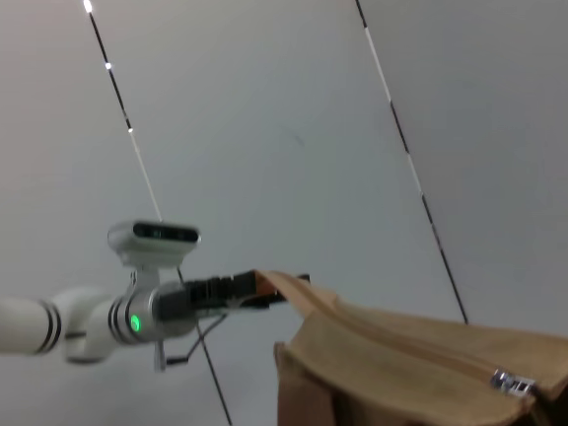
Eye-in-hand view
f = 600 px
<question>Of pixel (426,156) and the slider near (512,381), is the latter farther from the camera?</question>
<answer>no</answer>
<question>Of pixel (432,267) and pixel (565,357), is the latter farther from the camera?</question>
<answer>no</answer>
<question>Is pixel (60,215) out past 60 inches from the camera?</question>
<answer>no</answer>
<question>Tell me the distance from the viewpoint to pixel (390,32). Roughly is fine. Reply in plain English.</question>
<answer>36 inches from the camera.</answer>
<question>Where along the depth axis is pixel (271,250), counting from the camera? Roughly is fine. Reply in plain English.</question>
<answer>Around 35 inches.</answer>
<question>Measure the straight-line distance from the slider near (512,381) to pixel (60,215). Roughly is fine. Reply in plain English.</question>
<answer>About 28 inches apart.</answer>
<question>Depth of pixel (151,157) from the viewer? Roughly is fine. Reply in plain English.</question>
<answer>34 inches or so.</answer>
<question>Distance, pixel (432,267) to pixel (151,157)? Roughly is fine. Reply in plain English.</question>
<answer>roughly 18 inches</answer>
